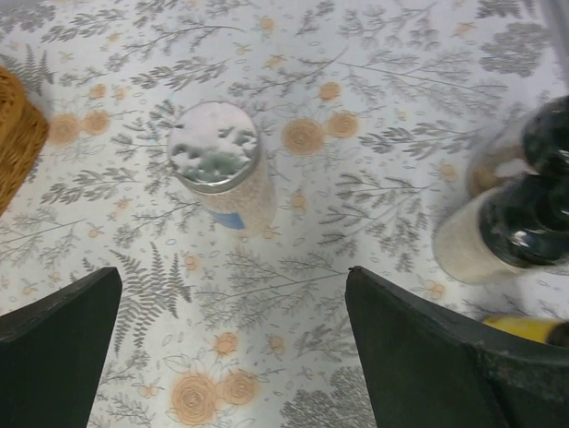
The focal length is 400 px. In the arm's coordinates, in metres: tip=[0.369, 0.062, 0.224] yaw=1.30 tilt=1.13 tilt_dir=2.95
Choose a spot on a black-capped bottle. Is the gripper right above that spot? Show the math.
Black-capped bottle: pixel (523, 228)
Going straight down, the gripper lands at: (273, 305)
Error right in the picture ≈ 0.158 m
Error up in the picture ≈ 0.037 m
Picture right, in the arm's axes = (cos(yaw), sin(yaw)) = (cos(1.30), sin(1.30)) = (0.267, 0.964)
Picture up, in the arm's axes = (-sin(yaw), cos(yaw)) = (-0.964, 0.267)
Move = error right × picture right + error up × picture up = 0.158 × (0.267, 0.964) + 0.037 × (-0.964, 0.267) = (0.007, 0.162) m
Target = tip + move = (0.369, 0.062) + (0.007, 0.162) = (0.376, 0.224) m
Length of the move = √(0.007² + 0.162²) = 0.162 m
Lined up (within 0.02 m)? 0.162 ≥ 0.02, so no
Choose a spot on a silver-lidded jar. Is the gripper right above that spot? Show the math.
Silver-lidded jar: pixel (216, 157)
Going straight down, the gripper lands at: (273, 305)
Error right in the picture ≈ -0.021 m
Error up in the picture ≈ 0.080 m
Picture right, in the arm's axes = (cos(yaw), sin(yaw)) = (cos(1.30), sin(1.30)) = (0.267, 0.964)
Picture up, in the arm's axes = (-sin(yaw), cos(yaw)) = (-0.964, 0.267)
Move = error right × picture right + error up × picture up = -0.021 × (0.267, 0.964) + 0.080 × (-0.964, 0.267) = (-0.083, 0.001) m
Target = tip + move = (0.369, 0.062) + (-0.083, 0.001) = (0.286, 0.063) m
Length of the move = √((-0.083)² + 0.001²) = 0.083 m
Lined up (within 0.02 m)? 0.083 ≥ 0.02, so no
